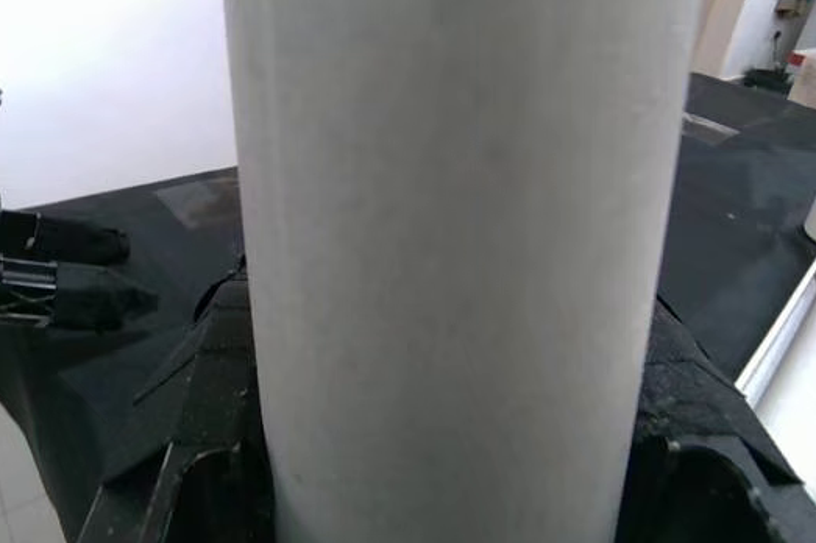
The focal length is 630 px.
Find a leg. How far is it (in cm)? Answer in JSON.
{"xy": [451, 184], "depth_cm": 4.9}
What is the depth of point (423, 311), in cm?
5.0
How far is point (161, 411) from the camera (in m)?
0.063
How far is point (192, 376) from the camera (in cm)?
6.6
